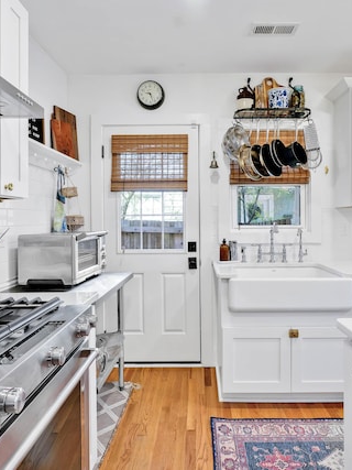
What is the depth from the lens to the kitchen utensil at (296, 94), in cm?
304.9
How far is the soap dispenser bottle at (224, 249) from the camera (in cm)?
316.4
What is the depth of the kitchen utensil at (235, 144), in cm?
305.5
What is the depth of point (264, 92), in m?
3.15
